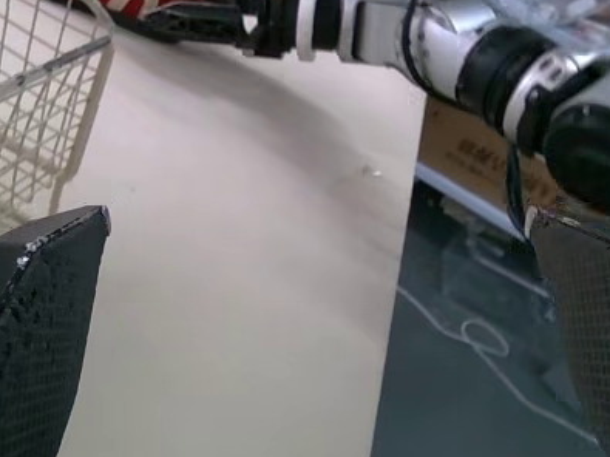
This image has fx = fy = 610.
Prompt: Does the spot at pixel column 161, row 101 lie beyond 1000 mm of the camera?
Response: No

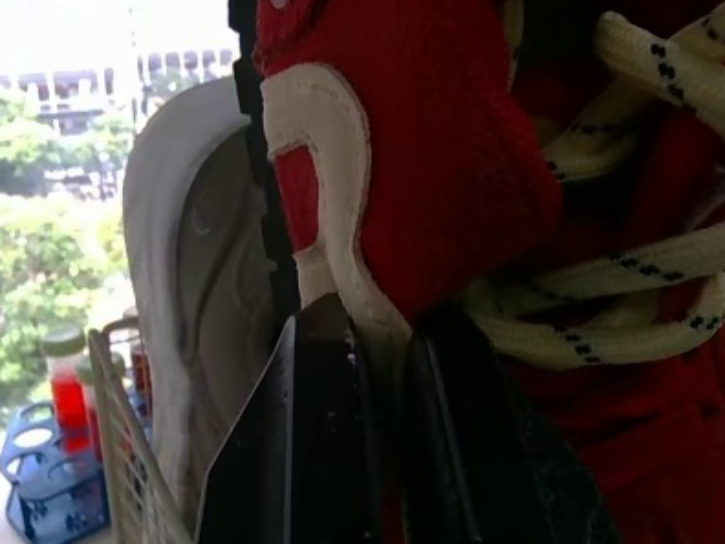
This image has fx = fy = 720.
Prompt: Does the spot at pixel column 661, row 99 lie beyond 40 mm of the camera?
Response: Yes

